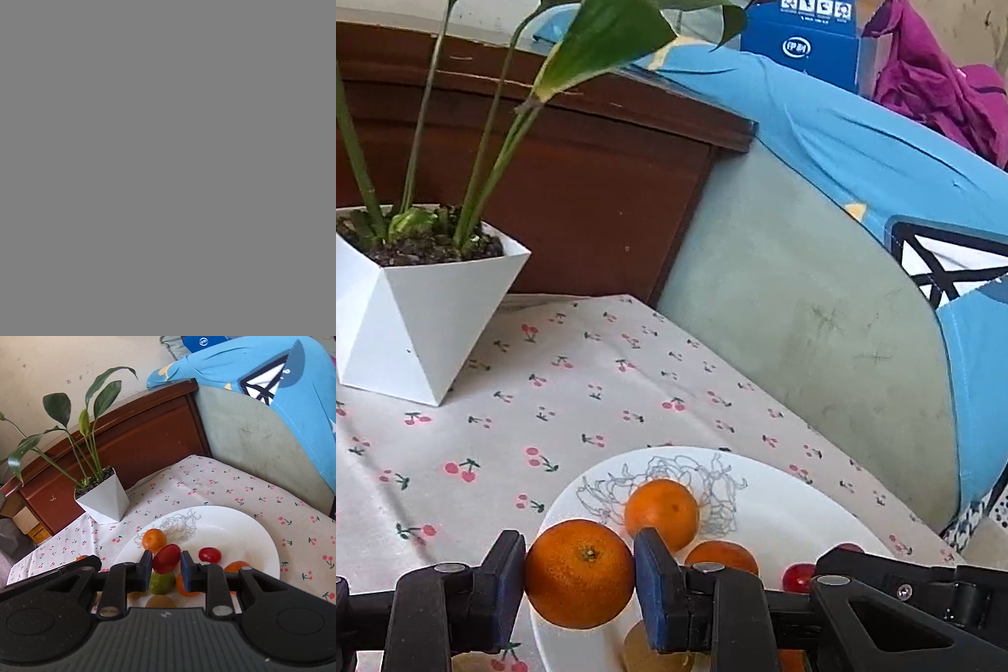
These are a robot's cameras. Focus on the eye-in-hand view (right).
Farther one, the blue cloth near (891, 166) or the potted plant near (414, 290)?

My answer is the blue cloth.

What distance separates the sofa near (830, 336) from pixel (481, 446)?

About 28.2 cm apart.

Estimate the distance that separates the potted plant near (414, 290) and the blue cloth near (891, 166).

Approximately 33.7 cm.

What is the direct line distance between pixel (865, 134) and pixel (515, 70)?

Looks like 25.9 cm.

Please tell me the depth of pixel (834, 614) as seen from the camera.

The depth is 8.3 cm.

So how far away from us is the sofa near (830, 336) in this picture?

I'd say 43.8 cm.

